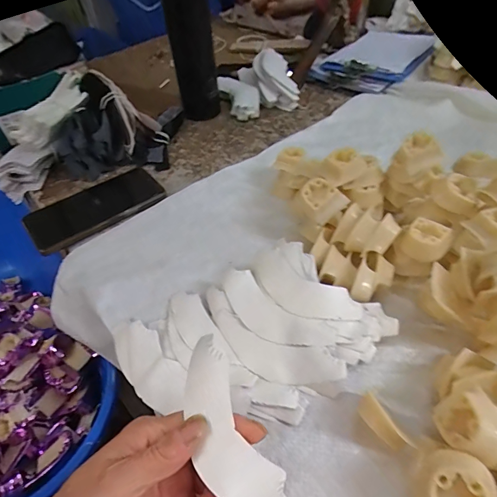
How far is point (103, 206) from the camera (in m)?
0.447
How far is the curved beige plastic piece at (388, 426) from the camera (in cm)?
27.2
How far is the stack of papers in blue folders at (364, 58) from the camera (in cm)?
66.0
